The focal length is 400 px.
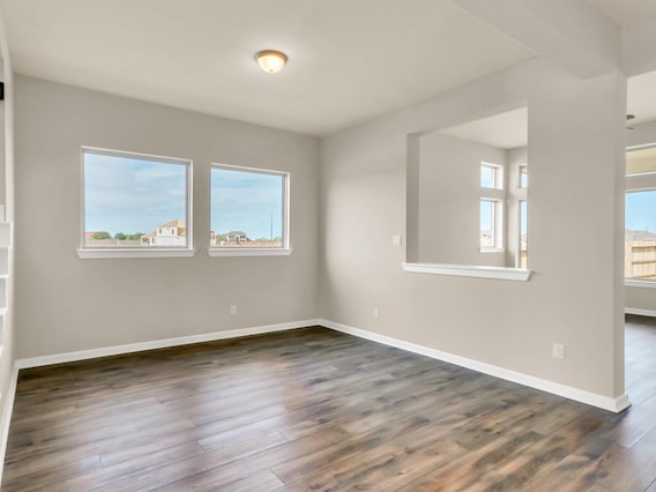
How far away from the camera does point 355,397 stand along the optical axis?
3.21 m

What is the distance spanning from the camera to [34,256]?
385cm

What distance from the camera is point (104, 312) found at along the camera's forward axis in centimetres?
423

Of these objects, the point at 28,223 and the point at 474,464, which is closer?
the point at 474,464

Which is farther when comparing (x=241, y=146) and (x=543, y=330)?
(x=241, y=146)

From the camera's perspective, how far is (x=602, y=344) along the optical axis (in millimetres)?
3032

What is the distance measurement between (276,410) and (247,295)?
2453 millimetres

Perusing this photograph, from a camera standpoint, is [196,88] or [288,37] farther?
[196,88]

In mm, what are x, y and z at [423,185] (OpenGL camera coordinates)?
(1541, 981, -6534)

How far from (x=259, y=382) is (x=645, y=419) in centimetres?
289

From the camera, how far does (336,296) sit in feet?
18.6

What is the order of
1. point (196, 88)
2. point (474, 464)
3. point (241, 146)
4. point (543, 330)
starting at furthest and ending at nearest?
1. point (241, 146)
2. point (196, 88)
3. point (543, 330)
4. point (474, 464)

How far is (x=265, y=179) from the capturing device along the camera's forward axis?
218 inches

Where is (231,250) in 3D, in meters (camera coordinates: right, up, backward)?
(-1.23, -0.05, -5.11)

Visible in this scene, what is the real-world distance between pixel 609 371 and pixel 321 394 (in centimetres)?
216

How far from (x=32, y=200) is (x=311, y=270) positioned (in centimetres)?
341

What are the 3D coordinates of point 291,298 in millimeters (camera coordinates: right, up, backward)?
(-515, -743, -5678)

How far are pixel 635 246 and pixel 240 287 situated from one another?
6546mm

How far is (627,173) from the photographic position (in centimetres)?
676

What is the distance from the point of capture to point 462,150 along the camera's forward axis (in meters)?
7.03

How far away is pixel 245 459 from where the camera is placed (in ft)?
7.53

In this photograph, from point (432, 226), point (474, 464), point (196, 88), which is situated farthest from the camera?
point (432, 226)

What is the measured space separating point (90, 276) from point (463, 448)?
3.81m
